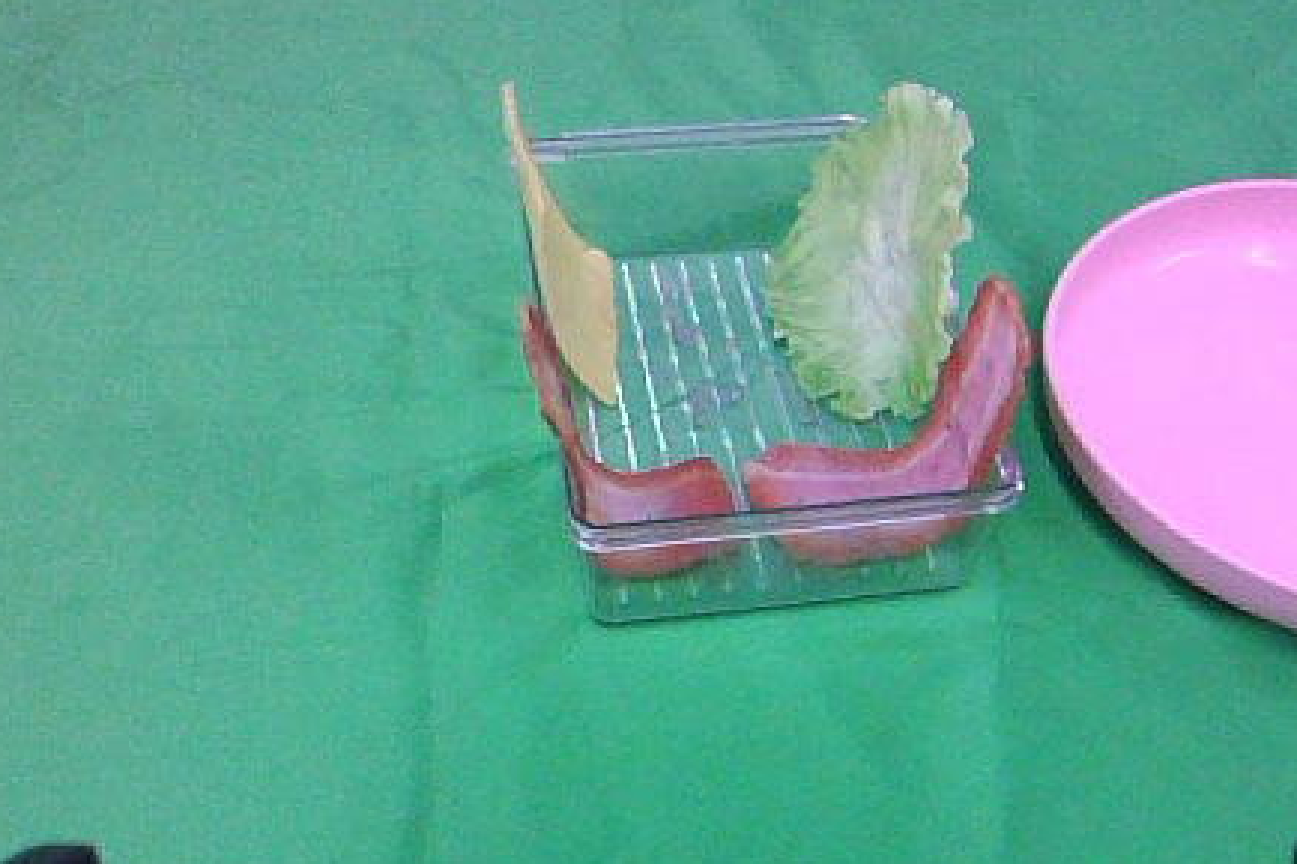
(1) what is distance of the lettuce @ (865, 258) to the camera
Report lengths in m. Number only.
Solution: 0.490
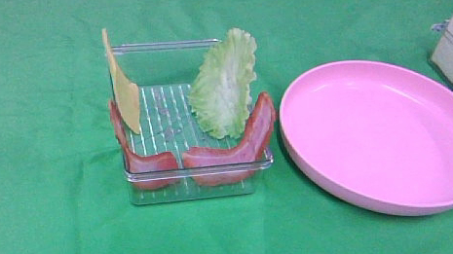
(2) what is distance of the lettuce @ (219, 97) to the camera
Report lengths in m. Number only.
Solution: 0.493
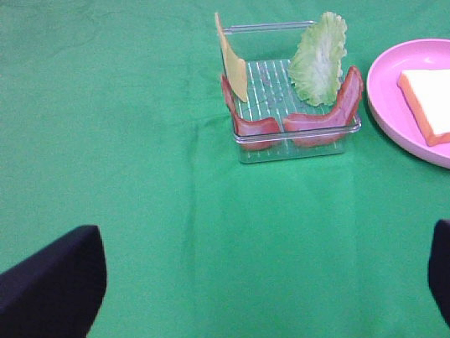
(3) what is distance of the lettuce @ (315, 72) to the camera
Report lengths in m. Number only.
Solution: 0.497
